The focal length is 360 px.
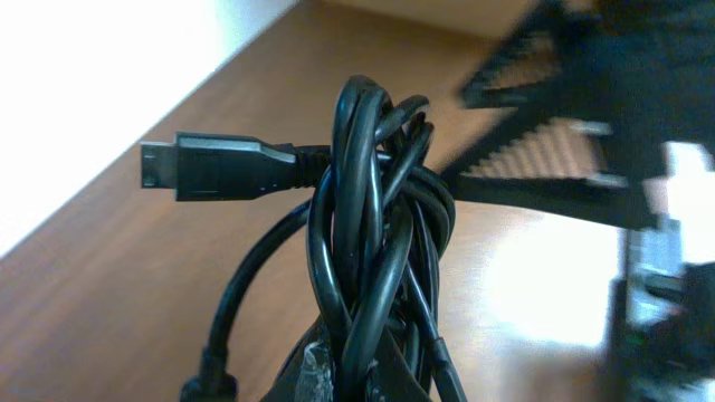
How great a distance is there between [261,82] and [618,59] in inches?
26.44

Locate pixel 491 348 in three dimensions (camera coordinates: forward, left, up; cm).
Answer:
(40.8, -15.0, -16.7)

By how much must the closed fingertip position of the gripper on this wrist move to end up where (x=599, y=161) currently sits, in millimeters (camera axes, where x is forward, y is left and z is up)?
(26, -82, 47)

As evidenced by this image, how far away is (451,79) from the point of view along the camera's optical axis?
2.267 feet

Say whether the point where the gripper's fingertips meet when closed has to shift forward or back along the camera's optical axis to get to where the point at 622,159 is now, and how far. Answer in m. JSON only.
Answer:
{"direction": "forward", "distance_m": 0.020}

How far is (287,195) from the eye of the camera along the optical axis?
1.755 ft

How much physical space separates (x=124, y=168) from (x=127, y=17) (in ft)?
0.736

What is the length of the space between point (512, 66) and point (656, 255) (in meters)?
0.386

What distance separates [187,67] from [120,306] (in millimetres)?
431

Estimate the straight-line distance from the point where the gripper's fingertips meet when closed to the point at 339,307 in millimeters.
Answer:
15

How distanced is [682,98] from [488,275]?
1.228 ft

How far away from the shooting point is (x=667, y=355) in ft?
1.119

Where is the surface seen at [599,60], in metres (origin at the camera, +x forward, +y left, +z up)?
(0.103, -0.069, 0.040)

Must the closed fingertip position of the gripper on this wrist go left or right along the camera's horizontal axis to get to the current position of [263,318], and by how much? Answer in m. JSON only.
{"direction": "left", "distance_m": 0.112}

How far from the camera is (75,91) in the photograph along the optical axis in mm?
496

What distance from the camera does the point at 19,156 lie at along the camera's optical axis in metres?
0.463

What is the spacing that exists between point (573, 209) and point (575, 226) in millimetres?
431

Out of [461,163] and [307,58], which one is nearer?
[461,163]

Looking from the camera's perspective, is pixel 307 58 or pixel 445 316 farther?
pixel 307 58

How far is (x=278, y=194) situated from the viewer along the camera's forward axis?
1.760ft

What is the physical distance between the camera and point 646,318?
38.0cm

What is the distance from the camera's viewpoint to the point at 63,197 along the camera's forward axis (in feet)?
1.739

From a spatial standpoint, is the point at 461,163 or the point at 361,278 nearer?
the point at 361,278

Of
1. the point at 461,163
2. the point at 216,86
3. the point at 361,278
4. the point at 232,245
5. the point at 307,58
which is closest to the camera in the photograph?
the point at 361,278

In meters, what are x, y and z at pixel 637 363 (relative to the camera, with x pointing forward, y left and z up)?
(0.366, -0.285, -0.165)

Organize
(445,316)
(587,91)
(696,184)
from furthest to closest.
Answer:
(696,184) > (445,316) > (587,91)

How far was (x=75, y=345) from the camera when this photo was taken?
413 mm
